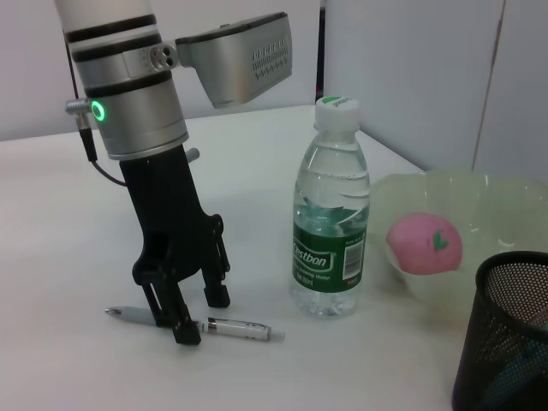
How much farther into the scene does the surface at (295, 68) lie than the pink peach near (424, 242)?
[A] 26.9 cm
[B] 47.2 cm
B
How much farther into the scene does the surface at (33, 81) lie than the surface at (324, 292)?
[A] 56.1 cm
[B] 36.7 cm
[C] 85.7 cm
B
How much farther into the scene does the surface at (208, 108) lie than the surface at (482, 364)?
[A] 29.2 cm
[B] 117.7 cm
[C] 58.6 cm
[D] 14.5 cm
C
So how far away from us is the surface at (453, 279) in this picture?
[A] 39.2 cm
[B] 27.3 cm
A
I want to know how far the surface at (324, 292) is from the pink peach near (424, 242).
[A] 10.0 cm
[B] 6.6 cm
A
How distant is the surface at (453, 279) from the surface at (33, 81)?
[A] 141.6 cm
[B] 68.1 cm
B
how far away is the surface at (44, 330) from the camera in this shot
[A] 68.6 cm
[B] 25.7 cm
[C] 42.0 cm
C
